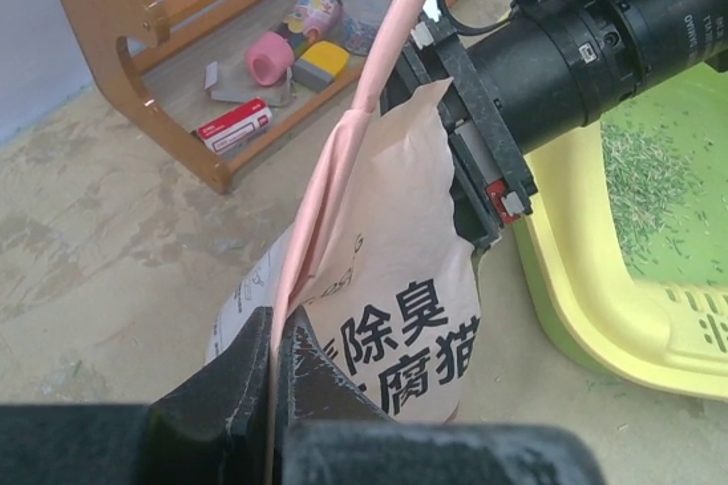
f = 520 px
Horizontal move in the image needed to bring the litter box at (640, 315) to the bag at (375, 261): left.
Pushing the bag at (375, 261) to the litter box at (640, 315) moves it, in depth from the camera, farther
